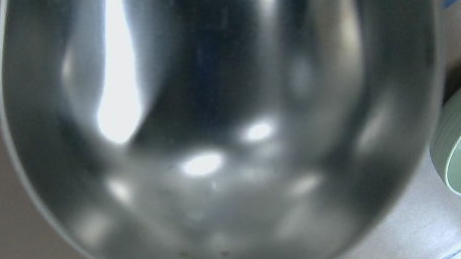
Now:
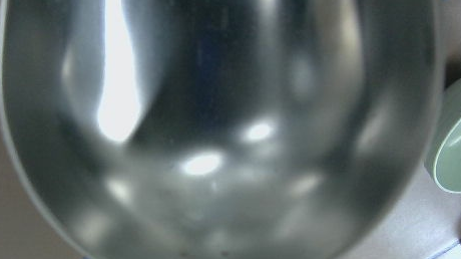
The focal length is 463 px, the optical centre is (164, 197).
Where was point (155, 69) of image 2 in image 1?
moved
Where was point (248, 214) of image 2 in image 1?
moved
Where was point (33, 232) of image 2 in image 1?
[41, 241]
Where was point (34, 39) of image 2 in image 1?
moved
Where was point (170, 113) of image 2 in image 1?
moved
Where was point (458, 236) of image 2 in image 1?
out of view
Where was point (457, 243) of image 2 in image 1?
out of view
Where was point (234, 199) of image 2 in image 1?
moved
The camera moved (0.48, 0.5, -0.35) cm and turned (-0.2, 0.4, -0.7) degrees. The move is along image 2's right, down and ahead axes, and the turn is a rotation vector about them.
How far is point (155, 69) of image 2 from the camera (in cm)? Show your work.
In image 1: it moved, so can't triangulate
Estimated depth ≈ 12.5 cm
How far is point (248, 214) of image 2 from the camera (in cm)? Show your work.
In image 1: it moved, so can't triangulate
Estimated depth ≈ 12.3 cm
